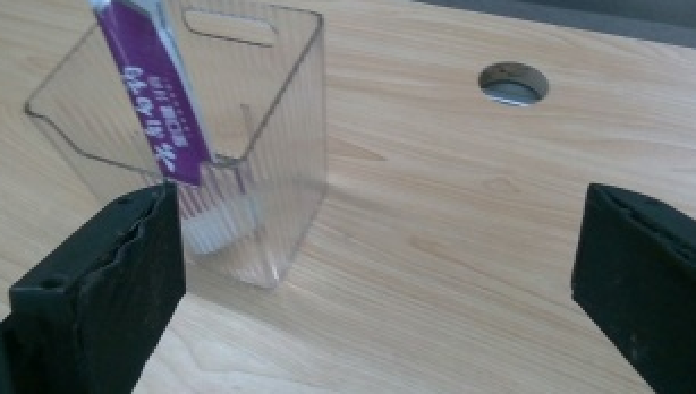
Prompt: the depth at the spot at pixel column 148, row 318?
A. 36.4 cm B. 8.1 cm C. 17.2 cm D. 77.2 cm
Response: B.

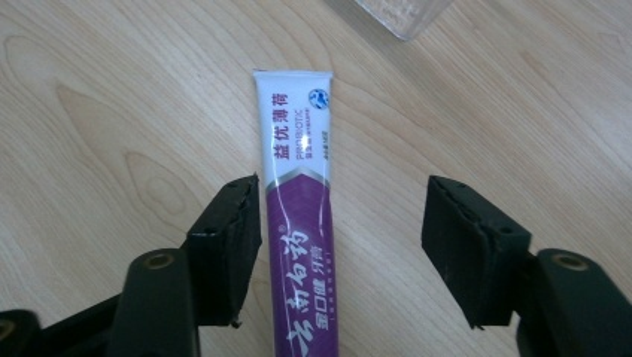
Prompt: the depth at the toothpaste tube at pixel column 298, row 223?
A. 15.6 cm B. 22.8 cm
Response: A.

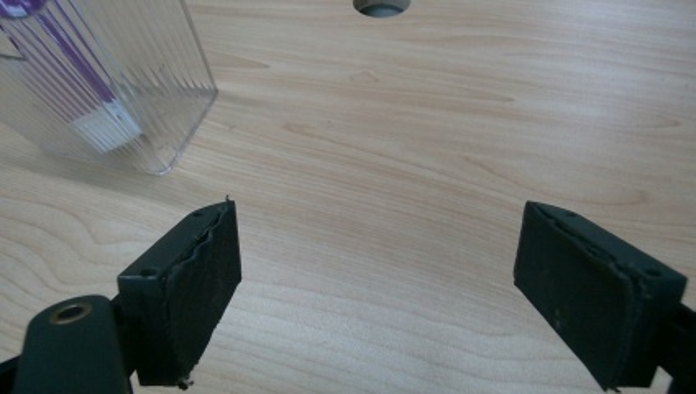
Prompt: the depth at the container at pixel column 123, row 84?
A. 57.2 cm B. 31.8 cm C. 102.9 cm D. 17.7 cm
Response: D.

